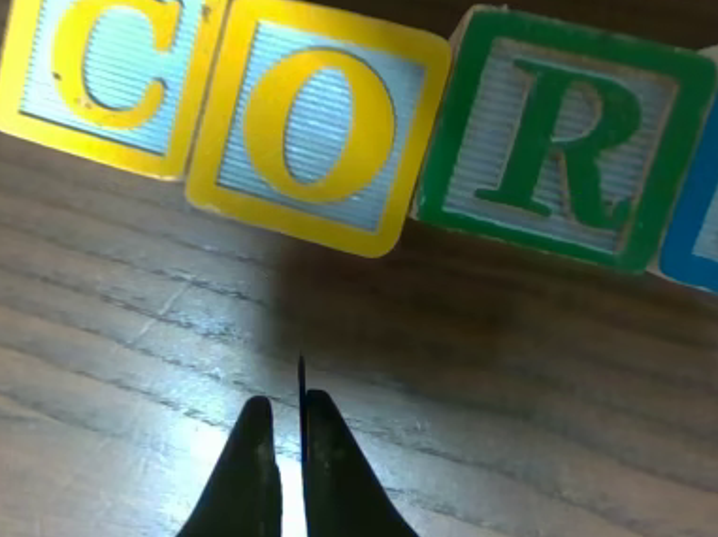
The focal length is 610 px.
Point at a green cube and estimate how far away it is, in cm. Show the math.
Location: (575, 98)
Opposite edges: (441, 109), (685, 167)
Size in pixels = √((685 - 441)² + (167 - 109)²) = 251 px
Real size ≈ 3.0 cm
Distance = focal length · real size / size in pixels = 610 · 3.0 / 251 = 7.3 cm
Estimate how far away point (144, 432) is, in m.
0.12
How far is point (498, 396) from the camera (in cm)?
11.0
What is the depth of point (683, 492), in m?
0.11
